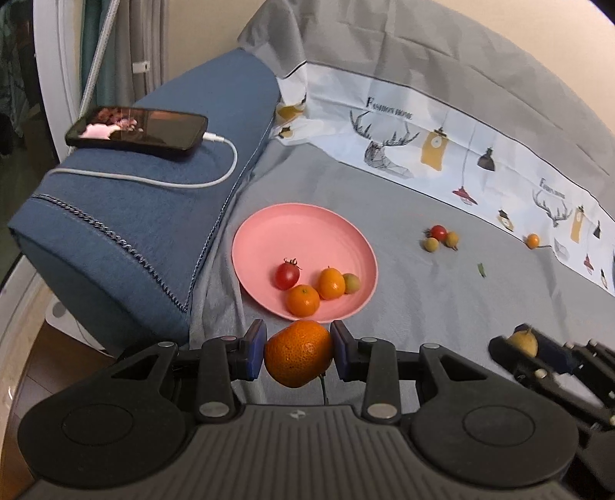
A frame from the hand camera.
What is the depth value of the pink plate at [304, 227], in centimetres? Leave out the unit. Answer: 43.4
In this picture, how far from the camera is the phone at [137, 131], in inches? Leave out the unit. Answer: 9.6
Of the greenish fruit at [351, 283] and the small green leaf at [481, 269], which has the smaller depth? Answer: greenish fruit
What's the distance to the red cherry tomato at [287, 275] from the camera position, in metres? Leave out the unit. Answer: 0.352
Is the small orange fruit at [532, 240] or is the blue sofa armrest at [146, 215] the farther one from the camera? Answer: small orange fruit
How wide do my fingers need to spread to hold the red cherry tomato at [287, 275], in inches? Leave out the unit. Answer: 1.2
